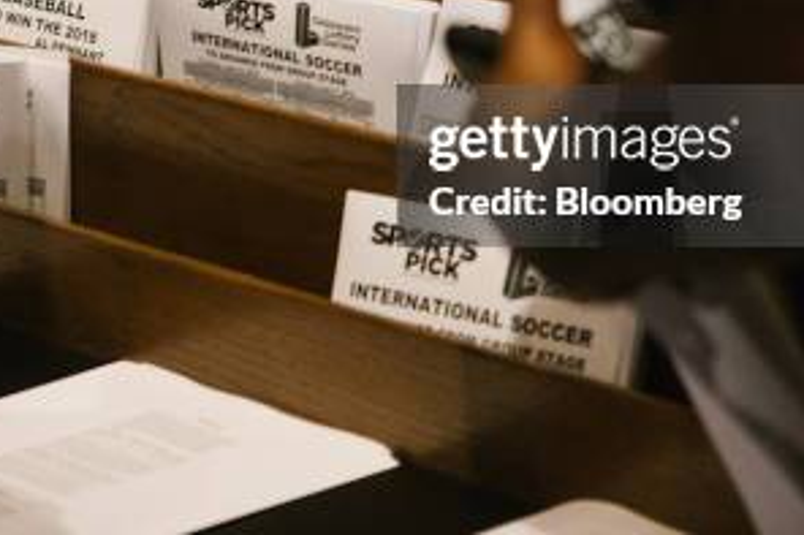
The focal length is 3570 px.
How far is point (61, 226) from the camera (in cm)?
246.4
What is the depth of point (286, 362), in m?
2.313
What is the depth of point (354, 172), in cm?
232.1
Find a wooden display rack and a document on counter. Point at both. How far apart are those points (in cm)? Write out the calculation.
Wooden display rack: pixel (262, 270), depth ≈ 242.9 cm
Document on counter: pixel (476, 294), depth ≈ 223.7 cm
Gap across the image ≈ 13.4 cm
Depth gap = 242.9 − 223.7 = 19.2 cm
Distance = √(gap across the image² + depth gap²) = √(13.4² + 19.2²) = 23.4 cm
